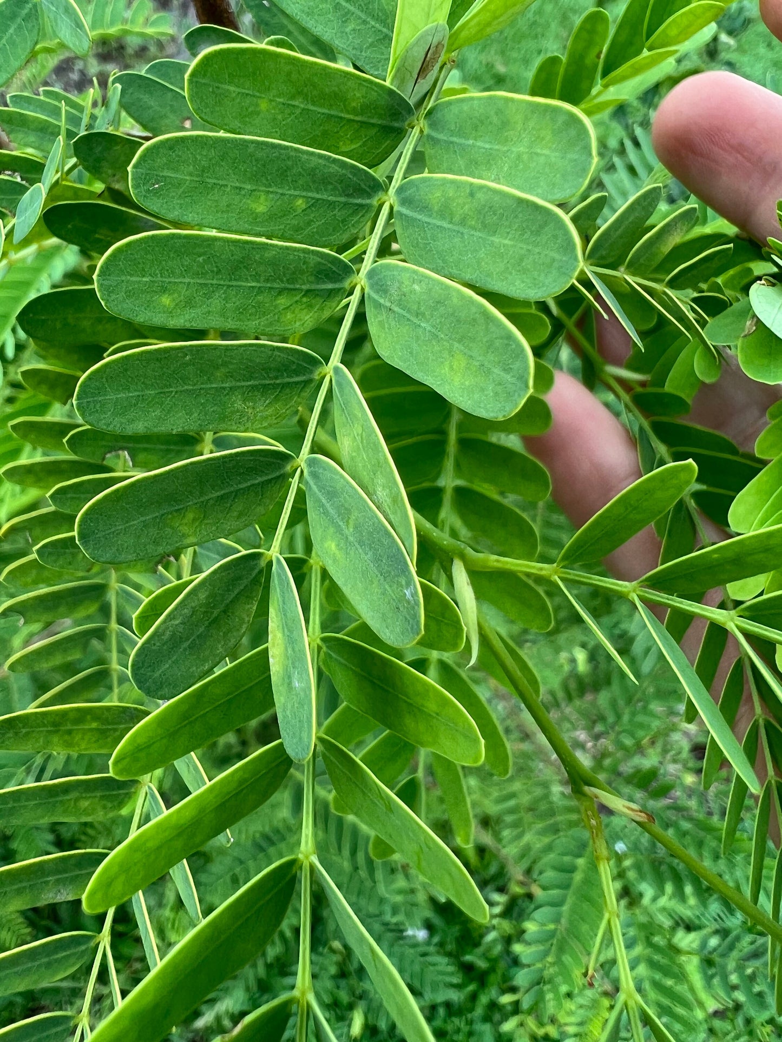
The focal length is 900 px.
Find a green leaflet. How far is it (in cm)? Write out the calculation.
Pixel: (222, 281)
Opposite edges: (95, 275), (347, 287)
Size in pixels = √((347 − 95)² + (287 − 275)²) = 252 px
Actual size ≈ 3.4 cm
Distance = focal length × actual size ÷ size in pixels = 900 × 3.4 ÷ 252 = 12.1 cm
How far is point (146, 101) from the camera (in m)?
0.16
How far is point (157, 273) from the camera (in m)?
0.12
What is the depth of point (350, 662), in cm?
13.2
